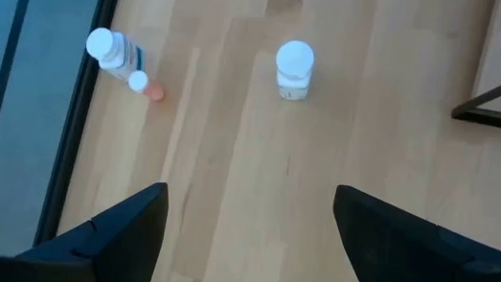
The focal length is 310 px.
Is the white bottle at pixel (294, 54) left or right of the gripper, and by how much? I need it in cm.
right 6.4
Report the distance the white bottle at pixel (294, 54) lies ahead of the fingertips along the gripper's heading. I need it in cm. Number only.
24.7
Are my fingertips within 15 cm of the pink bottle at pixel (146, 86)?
No
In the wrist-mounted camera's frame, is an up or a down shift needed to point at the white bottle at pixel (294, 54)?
up
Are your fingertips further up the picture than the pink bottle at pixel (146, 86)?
No
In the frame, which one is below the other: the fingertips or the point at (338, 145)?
The fingertips
